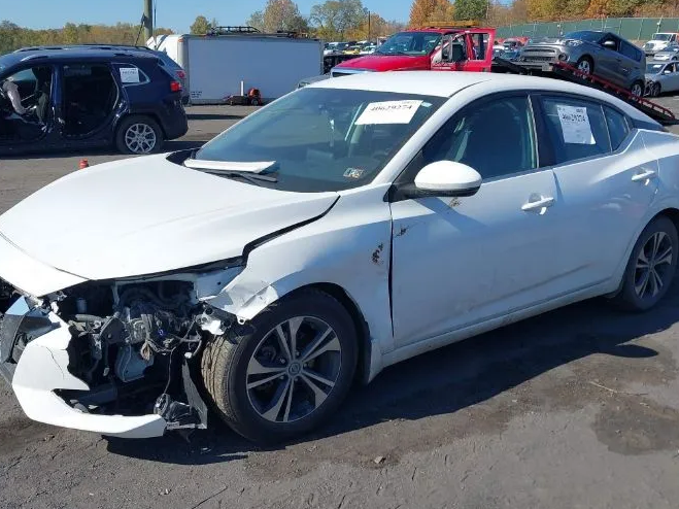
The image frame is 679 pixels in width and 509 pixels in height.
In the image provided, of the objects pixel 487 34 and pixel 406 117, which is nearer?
pixel 406 117

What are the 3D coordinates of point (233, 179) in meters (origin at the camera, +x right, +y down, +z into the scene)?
(-0.59, -0.41, 4.10)

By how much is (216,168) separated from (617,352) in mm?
2759

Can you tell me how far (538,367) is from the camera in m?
4.59

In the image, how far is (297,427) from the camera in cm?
360

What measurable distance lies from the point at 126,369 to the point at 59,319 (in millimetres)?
376

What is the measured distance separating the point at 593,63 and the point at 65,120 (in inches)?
559

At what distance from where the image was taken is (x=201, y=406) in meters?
3.36

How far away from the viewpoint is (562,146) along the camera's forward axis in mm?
4778

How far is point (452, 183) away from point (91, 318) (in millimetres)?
1850

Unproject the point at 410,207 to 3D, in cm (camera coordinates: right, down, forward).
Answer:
(37, -24, 385)

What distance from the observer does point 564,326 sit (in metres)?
5.30

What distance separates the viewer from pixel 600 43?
2047 cm

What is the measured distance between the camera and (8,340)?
338 centimetres

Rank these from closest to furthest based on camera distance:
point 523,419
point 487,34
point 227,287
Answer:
point 227,287
point 523,419
point 487,34

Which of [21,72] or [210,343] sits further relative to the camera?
[21,72]

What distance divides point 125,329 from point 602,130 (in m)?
3.58

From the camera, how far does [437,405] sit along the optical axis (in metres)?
4.06

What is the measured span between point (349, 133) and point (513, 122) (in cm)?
104

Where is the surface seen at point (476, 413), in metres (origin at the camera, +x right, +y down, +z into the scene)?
(0.74, 0.86, 3.99)

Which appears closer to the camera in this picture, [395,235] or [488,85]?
[395,235]

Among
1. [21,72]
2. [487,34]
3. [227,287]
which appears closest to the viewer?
[227,287]

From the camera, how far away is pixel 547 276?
4.62 metres
